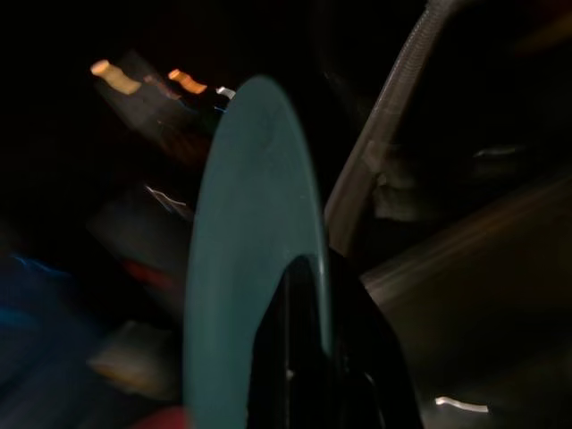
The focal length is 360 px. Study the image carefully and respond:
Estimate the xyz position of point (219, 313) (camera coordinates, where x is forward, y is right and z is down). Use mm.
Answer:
(205, -37, 59)

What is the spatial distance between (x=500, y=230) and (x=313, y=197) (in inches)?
15.35

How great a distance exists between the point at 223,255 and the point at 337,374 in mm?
147

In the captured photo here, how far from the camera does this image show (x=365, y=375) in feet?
0.217

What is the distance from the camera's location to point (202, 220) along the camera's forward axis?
22.9 centimetres

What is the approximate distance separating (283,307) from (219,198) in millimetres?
137

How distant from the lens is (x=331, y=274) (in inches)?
3.29

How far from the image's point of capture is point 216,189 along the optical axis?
0.681ft

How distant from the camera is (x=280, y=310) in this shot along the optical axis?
0.078 meters

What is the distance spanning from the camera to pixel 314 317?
0.246 ft

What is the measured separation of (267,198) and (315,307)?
0.081 meters

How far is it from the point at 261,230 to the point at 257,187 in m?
0.019

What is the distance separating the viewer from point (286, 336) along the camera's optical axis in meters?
0.072

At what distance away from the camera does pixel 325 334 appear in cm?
7.2

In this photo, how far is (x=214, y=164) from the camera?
207 mm

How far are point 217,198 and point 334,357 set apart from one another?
0.497 ft

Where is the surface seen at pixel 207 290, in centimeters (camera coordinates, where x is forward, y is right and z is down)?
(22.1, -4.7, 5.0)

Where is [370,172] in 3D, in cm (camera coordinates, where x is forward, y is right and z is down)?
(42.5, 10.0, -4.3)
